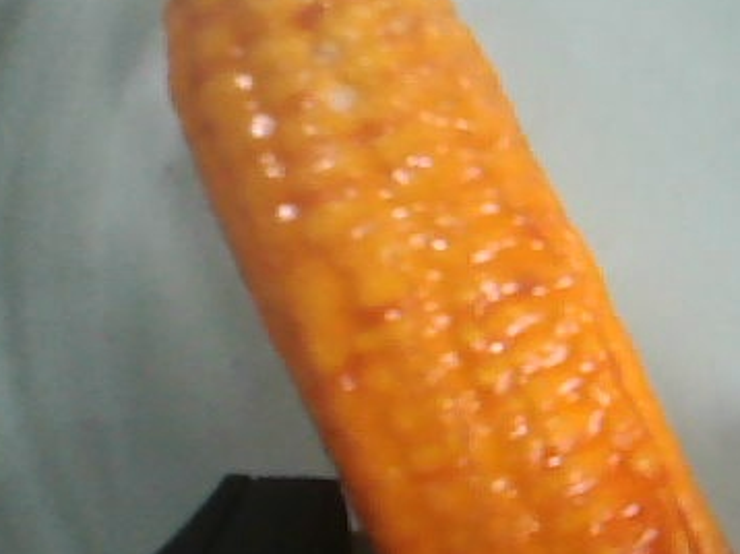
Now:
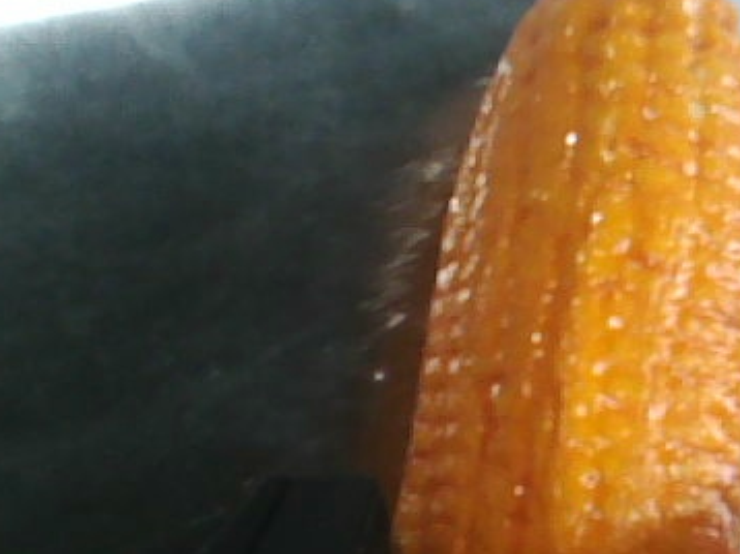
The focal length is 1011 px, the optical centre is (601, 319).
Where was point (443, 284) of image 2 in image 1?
moved
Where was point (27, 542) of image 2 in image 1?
out of view
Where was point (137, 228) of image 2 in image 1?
out of view
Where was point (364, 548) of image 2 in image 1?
on the gripper
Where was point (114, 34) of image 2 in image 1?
out of view
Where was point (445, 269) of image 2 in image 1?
moved
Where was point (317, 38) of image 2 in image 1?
out of view
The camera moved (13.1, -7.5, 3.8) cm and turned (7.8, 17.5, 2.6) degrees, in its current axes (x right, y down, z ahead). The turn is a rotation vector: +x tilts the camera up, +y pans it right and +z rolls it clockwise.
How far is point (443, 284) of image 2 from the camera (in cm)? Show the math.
Match in image 1: it moved, so can't triangulate
Depth ~ 12.5 cm
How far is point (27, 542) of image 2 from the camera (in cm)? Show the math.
Match in image 1: out of view, so can't triangulate
Depth ~ 12.3 cm
